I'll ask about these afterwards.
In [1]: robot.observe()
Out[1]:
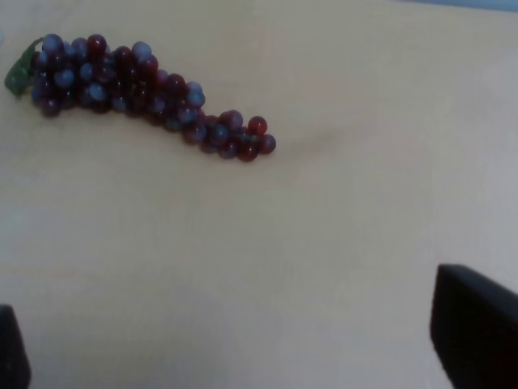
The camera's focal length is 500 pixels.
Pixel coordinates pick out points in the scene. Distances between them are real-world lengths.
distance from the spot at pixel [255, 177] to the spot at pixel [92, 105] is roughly 7.7 inches
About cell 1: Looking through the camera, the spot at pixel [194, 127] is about 18.5 inches away.
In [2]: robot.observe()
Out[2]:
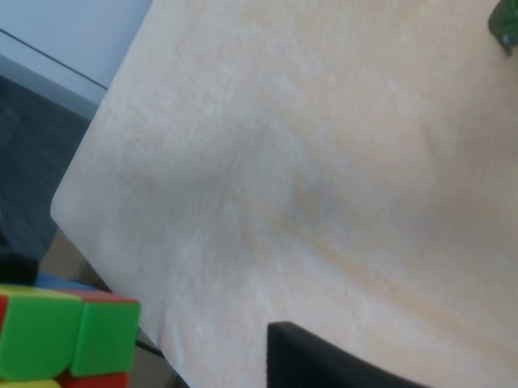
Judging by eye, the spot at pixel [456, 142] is 11.0 inches from the camera.
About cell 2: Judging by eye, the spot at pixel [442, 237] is 10.8 inches from the camera.
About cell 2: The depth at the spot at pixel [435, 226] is 10.9 inches.
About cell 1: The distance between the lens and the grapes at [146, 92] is 19.0 inches.
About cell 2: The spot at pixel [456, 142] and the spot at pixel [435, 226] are 1.9 inches apart.
